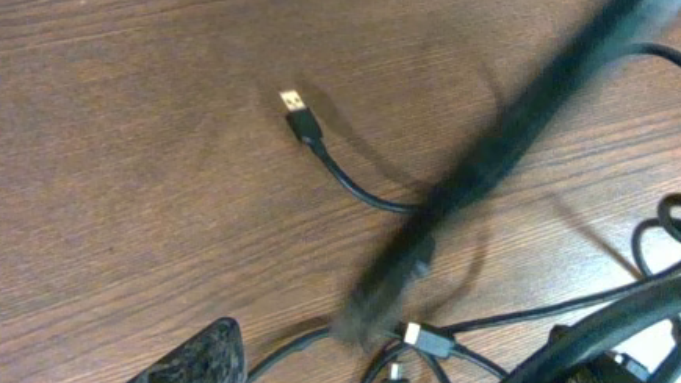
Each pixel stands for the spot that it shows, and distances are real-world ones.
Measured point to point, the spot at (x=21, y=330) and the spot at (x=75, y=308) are one inch apart.
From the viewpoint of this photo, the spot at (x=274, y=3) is twelve inches away.
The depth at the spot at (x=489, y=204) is twelve inches.
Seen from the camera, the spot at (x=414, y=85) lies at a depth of twelve inches.
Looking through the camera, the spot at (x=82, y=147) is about twelve inches away.
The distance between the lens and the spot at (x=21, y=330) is eleven inches.
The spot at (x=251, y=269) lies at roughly twelve inches from the camera.
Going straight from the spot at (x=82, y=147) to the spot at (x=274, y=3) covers five inches.
